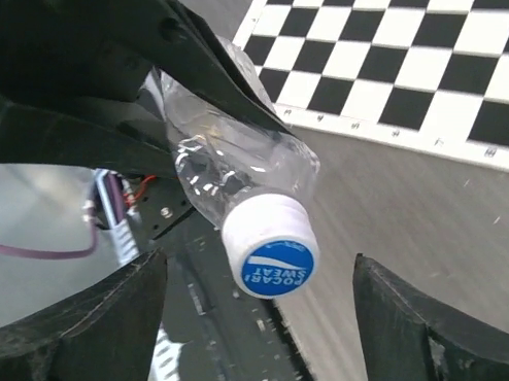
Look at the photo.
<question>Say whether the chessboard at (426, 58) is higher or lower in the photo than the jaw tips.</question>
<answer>higher</answer>
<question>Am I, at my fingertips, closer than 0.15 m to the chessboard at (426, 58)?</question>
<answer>no</answer>
